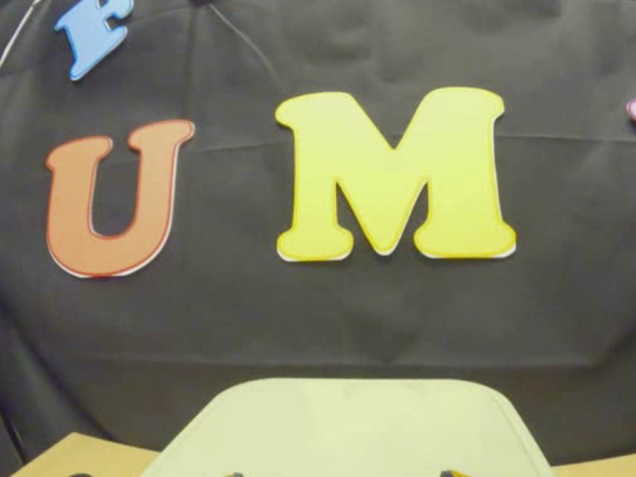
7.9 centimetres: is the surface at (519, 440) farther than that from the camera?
Yes.

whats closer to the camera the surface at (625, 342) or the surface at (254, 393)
The surface at (254, 393).

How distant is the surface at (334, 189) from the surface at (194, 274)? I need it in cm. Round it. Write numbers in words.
Twenty-seven centimetres.

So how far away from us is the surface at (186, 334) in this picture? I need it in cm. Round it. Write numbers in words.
Sixty-one centimetres.

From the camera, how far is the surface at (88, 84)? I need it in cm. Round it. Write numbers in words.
Sixty-nine centimetres.

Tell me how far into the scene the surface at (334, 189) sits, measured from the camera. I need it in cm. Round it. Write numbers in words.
Sixty centimetres.

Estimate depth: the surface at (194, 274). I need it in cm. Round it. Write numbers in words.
Sixty-two centimetres.

